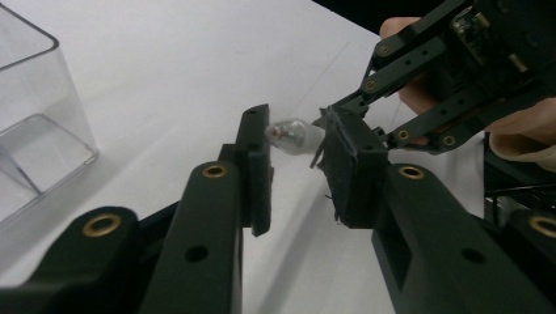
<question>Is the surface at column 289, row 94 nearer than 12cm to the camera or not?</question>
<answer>no</answer>
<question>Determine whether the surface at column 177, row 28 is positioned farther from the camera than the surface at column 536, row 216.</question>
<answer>yes</answer>
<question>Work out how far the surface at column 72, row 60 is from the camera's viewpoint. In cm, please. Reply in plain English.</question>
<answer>23.6cm from the camera.</answer>
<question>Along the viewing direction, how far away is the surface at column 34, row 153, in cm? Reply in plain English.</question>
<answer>Approximately 14.9cm.</answer>
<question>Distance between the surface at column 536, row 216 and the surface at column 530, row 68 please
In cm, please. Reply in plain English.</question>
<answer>Looks like 10.9cm.</answer>
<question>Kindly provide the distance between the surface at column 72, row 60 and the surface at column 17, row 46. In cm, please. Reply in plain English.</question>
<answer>I get 10.4cm.</answer>
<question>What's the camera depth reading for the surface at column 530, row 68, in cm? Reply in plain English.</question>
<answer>The depth is 13.6cm.</answer>
